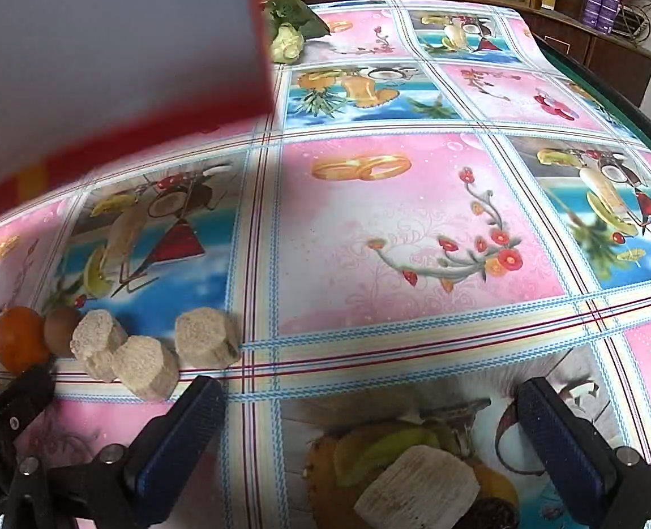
The spot at pixel (202, 449) is how far from the camera, in centimeters? Round it. Digits only.
9
Tell me the distance between the spot at pixel (202, 449) and the spot at pixel (430, 177). (Unit: centimeters) Round it. Digits only.
16
Give the depth of the spot at pixel (386, 268) relative to the camera. (Unit: centimeters) Round it. Digits only.
14
Checking: how far is the spot at pixel (524, 299) from my camera right now, in centimeters? Round it. Digits only.
13
The spot at pixel (167, 469) and the spot at pixel (103, 207): how much farther off is the second one, in centimeters? Round it. Digits only.
13
In terms of distance to the camera, which is greater: the spot at pixel (512, 444) or the spot at pixel (430, 177)?
spot at pixel (430, 177)
Kindly provide the distance between the spot at pixel (524, 299) and the spot at pixel (512, 444). (Unit: centimeters) Round it. Digits only.
6
What's the 3D distance the spot at pixel (167, 469) to the spot at pixel (386, 268), in centimeters? Round it. Digits only.
11
